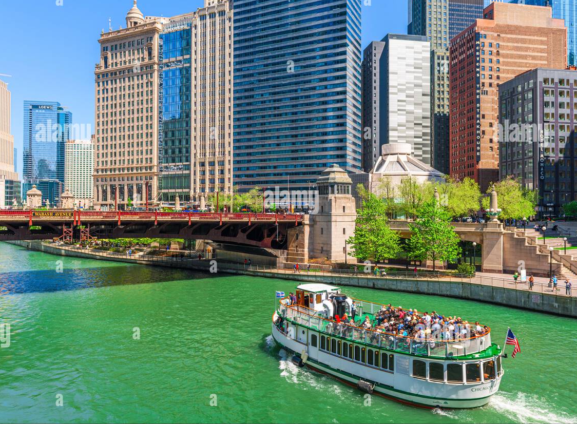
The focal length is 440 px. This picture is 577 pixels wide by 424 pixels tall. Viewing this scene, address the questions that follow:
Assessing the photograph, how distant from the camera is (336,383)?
27.3 metres

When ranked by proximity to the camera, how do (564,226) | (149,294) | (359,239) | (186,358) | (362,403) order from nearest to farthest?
(362,403) → (186,358) → (149,294) → (359,239) → (564,226)

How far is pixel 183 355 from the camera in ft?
102

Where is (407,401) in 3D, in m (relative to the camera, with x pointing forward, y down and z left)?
(24.25, 10.56, -6.66)

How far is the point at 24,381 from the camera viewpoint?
87.6ft

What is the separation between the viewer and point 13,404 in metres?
23.6

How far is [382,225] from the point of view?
208 feet

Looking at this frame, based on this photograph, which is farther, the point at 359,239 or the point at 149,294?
the point at 359,239

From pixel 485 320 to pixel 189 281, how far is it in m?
40.2

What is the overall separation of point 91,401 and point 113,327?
15.7 m

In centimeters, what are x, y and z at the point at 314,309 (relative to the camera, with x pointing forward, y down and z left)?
(3143, 703, -190)

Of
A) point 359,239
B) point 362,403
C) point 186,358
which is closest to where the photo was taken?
point 362,403

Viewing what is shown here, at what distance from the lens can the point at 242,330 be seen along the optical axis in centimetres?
3722

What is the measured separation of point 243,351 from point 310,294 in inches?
254

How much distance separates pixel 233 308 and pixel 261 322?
21.7 feet

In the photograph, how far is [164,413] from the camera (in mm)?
22486

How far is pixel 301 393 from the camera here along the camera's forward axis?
2538 centimetres

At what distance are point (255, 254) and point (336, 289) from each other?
46.5m

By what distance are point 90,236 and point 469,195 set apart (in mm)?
61538

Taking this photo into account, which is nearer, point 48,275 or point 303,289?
point 303,289

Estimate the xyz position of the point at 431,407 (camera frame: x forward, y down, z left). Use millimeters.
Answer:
(23662, 10642, -7787)

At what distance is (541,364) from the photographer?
2860 cm

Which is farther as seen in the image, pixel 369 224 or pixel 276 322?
pixel 369 224
